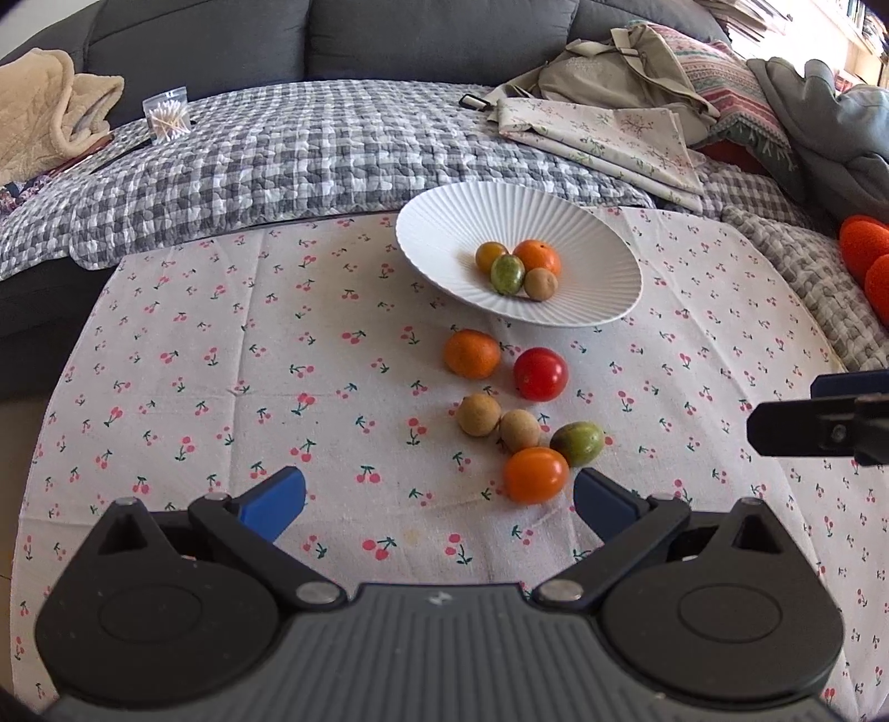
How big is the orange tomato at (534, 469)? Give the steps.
Actual size ≈ 3.3 cm
Edge pixels: (532, 447), (539, 504)
Apparent size = √((539 - 532)² + (504 - 447)²) = 57 px
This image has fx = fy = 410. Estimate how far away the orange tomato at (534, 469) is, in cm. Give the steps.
Distance from the camera = focal length · actual size / apparent size = 410 · 3.3 / 57 = 23.7 cm
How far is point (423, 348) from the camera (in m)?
0.303
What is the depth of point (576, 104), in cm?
56.1
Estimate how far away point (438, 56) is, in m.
0.675
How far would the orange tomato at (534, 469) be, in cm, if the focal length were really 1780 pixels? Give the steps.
Distance from the camera = focal length · actual size / apparent size = 1780 · 3.3 / 57 = 103.1 cm
